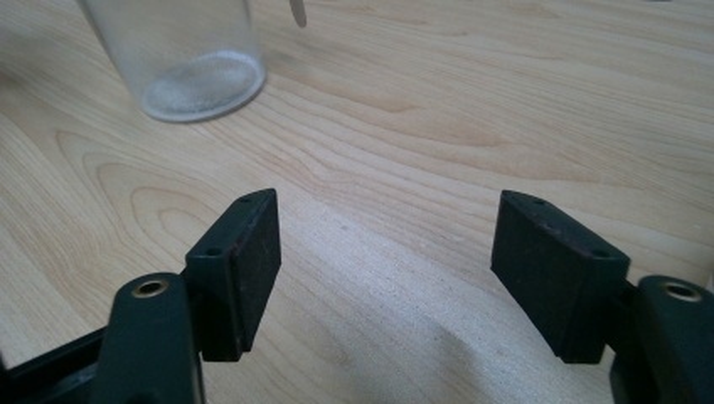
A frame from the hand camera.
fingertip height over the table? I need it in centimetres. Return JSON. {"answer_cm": 3.1}
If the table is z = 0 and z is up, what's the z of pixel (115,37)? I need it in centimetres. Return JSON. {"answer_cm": 4.8}
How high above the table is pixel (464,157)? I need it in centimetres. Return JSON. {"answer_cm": 0.0}
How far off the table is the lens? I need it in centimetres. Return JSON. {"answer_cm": 12.1}
